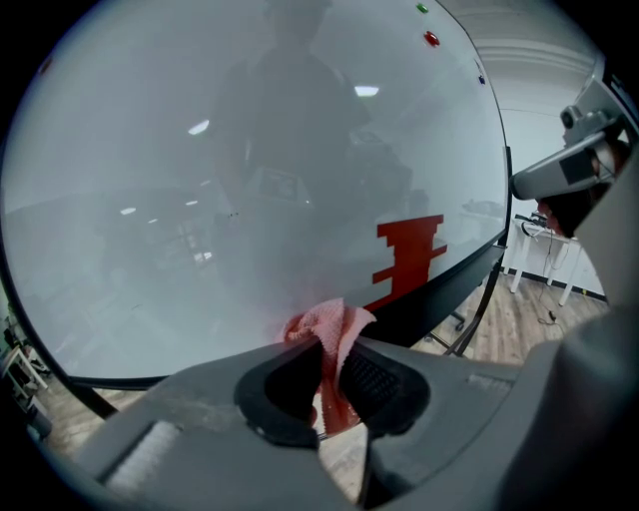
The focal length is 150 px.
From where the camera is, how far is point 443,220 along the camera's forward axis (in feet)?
0.483

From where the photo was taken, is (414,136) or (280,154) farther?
(414,136)

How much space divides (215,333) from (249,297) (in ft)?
0.135

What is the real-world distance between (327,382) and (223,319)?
0.275ft

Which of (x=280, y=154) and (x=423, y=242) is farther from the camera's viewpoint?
(x=423, y=242)

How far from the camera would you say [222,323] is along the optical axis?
8.8 centimetres

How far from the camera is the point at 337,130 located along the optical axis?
81 millimetres

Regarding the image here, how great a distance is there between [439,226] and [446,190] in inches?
1.78

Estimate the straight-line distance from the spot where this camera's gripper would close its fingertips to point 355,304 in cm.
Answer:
2.9

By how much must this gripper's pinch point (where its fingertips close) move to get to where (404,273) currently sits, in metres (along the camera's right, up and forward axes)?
(0.074, 0.038, 0.030)

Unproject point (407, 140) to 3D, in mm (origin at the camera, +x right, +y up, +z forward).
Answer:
(74, 105, 101)

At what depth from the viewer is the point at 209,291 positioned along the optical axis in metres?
0.080

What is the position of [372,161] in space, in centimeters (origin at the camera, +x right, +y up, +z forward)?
(3.6, 7.2, 9.6)

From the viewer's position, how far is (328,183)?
0.296ft

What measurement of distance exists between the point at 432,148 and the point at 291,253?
176 mm

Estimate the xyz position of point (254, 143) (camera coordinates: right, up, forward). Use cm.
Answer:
(-3.9, 6.5, 6.7)

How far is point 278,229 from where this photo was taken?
87 mm

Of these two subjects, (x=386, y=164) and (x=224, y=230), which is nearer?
(x=224, y=230)

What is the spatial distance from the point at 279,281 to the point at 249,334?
0.160ft

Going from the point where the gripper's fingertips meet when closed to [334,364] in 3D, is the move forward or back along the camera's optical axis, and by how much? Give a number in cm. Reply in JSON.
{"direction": "back", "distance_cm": 2.6}

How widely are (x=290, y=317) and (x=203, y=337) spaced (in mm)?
68

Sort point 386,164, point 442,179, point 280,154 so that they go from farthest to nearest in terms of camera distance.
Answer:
point 442,179 > point 386,164 > point 280,154

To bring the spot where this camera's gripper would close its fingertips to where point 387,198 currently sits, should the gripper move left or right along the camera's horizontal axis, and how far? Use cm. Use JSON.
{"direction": "right", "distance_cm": 4.3}

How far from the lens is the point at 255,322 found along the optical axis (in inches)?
3.81

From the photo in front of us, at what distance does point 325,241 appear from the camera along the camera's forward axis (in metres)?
0.101

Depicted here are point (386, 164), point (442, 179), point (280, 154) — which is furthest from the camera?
point (442, 179)

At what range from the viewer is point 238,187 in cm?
7.2
